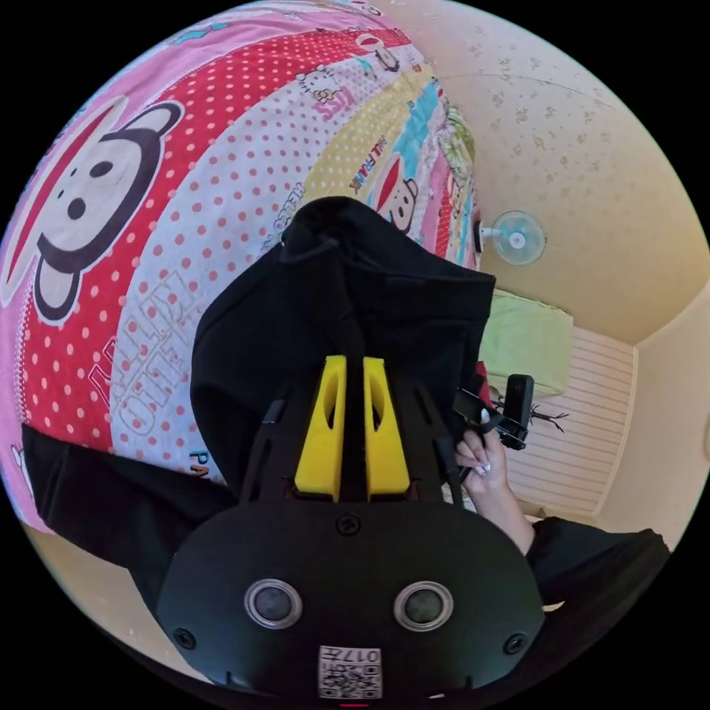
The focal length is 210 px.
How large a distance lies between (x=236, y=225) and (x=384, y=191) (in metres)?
0.309

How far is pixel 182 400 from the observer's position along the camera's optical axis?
0.150 metres

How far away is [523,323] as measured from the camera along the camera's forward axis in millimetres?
1566

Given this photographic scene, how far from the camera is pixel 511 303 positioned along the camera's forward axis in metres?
1.604

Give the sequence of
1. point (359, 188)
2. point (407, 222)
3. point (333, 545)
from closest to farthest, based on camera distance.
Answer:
point (333, 545) < point (359, 188) < point (407, 222)

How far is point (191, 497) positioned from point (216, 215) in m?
0.276

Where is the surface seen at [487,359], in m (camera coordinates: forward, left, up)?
(1.748, -1.225, 0.032)

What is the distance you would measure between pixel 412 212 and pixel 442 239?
0.853 ft

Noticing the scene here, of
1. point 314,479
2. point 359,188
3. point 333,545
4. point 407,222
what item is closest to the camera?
point 333,545

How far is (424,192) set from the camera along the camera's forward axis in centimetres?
44.0

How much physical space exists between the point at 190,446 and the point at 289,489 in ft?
0.585

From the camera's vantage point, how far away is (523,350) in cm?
157.3

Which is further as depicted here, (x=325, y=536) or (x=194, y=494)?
(x=194, y=494)

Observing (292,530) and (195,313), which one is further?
(195,313)

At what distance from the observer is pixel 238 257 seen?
0.542 feet

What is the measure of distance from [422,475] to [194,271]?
215 mm

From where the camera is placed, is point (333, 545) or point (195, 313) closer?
point (333, 545)

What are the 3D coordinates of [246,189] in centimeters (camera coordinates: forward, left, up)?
(14.3, 10.9, 17.0)

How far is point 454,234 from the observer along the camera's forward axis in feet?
2.314

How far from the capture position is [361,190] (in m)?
0.272

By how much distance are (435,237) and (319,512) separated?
2.318ft

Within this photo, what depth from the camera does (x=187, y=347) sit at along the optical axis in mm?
148

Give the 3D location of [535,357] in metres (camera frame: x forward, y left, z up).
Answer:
(1.521, -1.655, 0.052)
